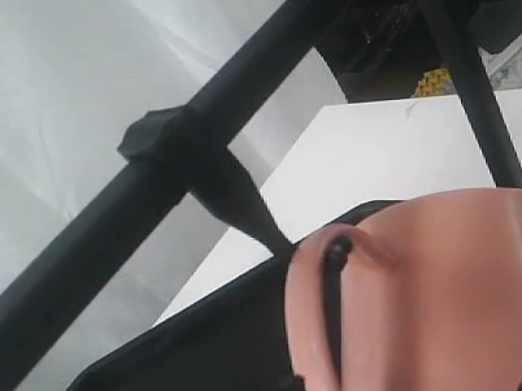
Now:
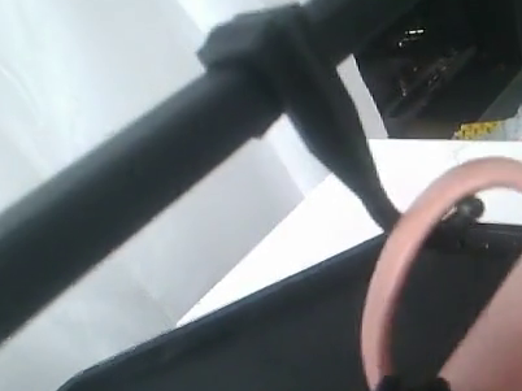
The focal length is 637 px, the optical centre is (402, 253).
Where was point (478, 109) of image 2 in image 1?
[440, 53]
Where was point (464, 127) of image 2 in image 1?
[427, 75]
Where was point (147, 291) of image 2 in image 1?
[135, 275]
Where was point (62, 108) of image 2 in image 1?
[29, 114]
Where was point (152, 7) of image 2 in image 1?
[98, 5]
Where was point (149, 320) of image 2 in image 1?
[142, 301]
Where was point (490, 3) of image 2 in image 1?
out of view
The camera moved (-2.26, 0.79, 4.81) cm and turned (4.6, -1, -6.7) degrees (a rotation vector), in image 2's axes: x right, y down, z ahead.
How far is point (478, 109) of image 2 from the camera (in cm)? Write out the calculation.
In image 1: (440, 53)
Lens distortion: small
Without the rotation = (440, 53) rotated by (-4.6, 1, 6.7) degrees = (470, 114)
Parallax in x = 470 - 478 = -8 px, too small to triangulate
Estimated depth: about 214.5 cm
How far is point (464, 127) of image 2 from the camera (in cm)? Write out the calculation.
In image 1: (427, 75)
Lens distortion: small
Without the rotation = (427, 75) rotated by (-4.6, 1, 6.7) degrees = (455, 133)
Parallax in x = 455 - 464 = -9 px, too small to triangulate
Estimated depth: about 194.8 cm
